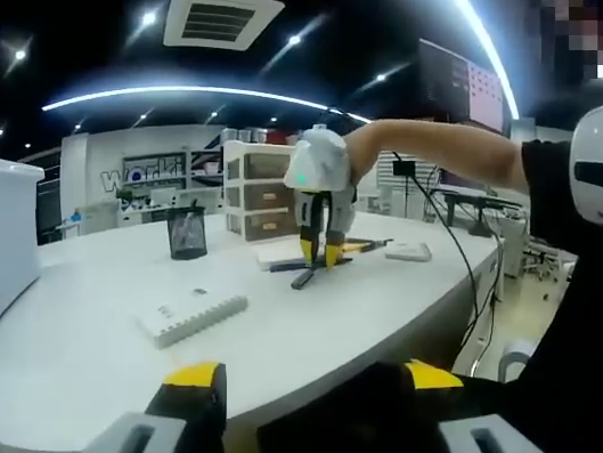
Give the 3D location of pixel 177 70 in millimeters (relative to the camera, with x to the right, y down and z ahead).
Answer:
(-1814, -2317, 2610)

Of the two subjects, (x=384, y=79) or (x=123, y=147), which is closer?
(x=384, y=79)

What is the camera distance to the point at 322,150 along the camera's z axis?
0.829 feet

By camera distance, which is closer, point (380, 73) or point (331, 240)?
point (331, 240)

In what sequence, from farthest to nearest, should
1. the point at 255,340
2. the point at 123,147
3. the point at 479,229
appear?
1. the point at 123,147
2. the point at 479,229
3. the point at 255,340

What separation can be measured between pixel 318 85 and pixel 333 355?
437.6cm

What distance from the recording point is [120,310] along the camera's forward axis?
0.22 m

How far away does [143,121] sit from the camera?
4.05 meters

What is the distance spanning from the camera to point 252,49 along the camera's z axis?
8.314 feet

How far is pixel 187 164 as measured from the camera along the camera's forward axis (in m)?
4.61

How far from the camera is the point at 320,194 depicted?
13.49 inches

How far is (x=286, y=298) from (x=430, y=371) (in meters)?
0.21

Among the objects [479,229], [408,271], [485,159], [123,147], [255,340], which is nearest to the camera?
[255,340]

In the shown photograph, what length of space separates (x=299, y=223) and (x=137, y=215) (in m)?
2.67

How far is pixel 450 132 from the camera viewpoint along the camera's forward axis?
0.29 metres

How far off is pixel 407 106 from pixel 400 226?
4740 mm

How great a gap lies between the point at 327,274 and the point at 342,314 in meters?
0.12

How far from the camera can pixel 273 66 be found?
119.69 inches

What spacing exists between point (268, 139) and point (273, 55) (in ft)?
8.94

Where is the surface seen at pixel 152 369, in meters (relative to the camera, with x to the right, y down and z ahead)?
(-0.121, 0.108, 0.138)

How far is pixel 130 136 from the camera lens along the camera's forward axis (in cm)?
402.3

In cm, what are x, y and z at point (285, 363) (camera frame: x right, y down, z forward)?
(-1.3, 10.3, 16.1)
